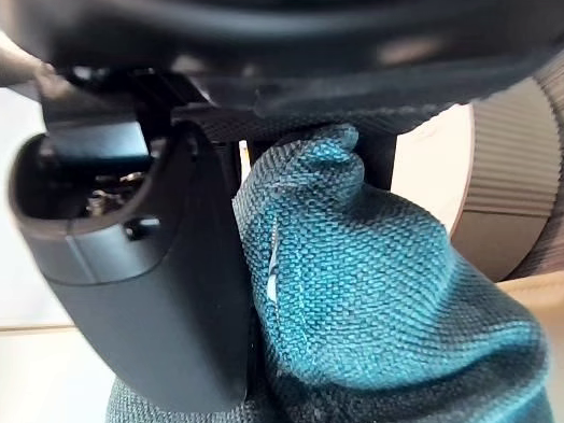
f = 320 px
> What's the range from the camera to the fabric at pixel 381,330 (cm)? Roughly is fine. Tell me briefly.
It's 7 centimeters away.
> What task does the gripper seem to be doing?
It seems to be handling or picking up a piece of cloth.
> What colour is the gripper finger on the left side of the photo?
The gripper finger on the left is black.
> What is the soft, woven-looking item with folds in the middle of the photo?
It is a piece of teal fabric, possibly a cloth or a garment.
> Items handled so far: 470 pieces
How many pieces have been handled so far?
So far, 470 pieces have been handled.
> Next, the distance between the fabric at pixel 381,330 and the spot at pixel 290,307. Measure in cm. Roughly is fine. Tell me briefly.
Around 2 centimeters, point to point.
